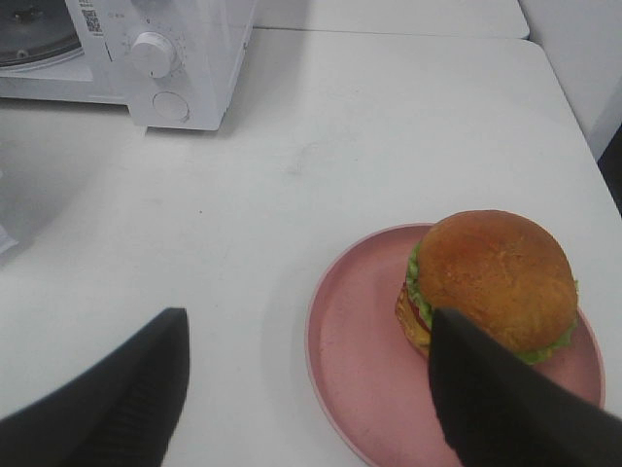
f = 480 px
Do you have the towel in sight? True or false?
false

What's the distance from my viewpoint to the pink plate @ <360, 370>? [centimeters] A rough figure will do.
It's 35 cm away.

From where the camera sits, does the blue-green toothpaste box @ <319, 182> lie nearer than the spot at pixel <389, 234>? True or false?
This image doesn't seem to have a blue-green toothpaste box in it.

Point to the burger, then give the depth in centimeters.
<496, 277>, 29 cm

